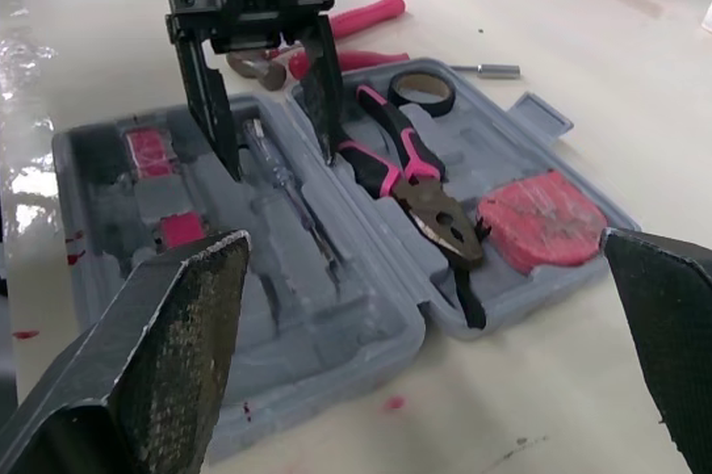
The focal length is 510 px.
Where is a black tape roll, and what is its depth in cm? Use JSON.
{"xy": [424, 89], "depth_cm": 34.2}
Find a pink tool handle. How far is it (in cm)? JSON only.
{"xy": [352, 61], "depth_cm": 35.8}
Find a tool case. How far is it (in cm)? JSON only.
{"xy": [322, 336], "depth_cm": 21.1}
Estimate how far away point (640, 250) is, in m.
0.087
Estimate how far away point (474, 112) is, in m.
0.324
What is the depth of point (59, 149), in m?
0.268
